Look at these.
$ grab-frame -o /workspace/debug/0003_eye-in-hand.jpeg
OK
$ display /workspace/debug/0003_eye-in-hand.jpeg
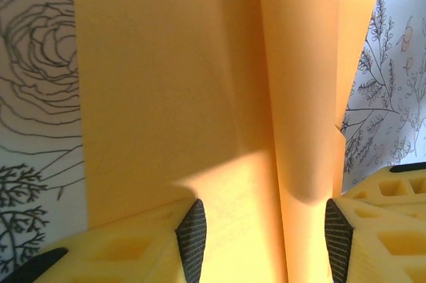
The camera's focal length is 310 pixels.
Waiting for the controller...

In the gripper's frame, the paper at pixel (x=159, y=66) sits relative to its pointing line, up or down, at 0.047 meters up.
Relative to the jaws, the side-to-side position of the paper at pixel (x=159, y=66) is 0.025 meters to the left.
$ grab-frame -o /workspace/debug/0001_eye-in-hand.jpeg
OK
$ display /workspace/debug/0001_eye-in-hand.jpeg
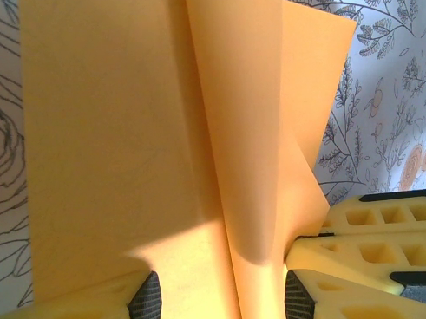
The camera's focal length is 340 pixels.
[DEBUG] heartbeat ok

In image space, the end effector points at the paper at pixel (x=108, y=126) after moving up.
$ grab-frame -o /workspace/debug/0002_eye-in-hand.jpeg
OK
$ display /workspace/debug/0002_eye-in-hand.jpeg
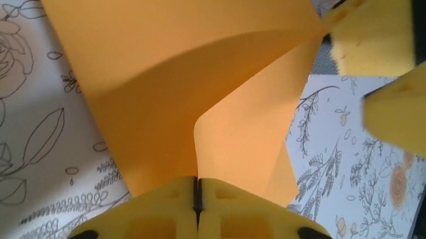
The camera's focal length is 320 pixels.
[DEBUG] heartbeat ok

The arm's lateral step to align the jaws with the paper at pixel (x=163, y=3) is 0.013 meters to the left.
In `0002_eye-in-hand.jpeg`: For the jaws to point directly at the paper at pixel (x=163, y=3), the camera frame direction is up.
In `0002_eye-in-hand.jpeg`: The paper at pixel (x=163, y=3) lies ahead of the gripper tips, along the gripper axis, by 0.062 meters.
